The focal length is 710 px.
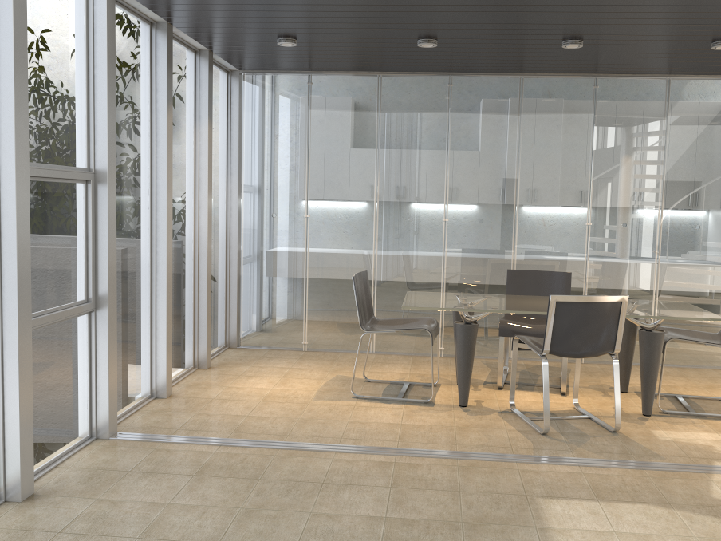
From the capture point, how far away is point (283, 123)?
6799 mm

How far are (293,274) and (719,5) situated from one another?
14.0ft

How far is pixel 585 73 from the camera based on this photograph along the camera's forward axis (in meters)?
6.40

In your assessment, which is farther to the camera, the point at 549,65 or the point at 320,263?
the point at 320,263

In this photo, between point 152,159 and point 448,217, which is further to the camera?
point 448,217

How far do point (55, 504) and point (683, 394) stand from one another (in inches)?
182

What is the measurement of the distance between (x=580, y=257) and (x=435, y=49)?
2424mm

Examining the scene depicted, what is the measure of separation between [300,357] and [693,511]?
3953mm

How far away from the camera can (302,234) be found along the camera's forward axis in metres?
6.86

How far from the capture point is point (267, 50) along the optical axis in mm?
5815

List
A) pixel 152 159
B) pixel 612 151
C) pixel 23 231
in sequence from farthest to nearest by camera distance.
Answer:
pixel 612 151
pixel 152 159
pixel 23 231

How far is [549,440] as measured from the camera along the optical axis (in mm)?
4481

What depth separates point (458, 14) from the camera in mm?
4535

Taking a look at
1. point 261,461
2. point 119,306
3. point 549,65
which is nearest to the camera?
point 261,461

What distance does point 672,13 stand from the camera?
4.34 m

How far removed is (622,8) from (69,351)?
3.86 metres

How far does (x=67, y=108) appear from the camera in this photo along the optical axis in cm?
393

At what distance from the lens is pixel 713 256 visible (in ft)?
21.2

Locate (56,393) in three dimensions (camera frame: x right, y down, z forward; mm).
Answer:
(-1671, 676, 3930)

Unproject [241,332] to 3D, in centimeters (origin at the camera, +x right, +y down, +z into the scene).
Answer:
(-119, 61, 707)

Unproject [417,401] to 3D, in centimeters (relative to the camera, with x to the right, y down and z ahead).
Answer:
(42, 97, 526)

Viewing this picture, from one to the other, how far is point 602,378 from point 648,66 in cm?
271

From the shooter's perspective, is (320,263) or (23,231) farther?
(320,263)
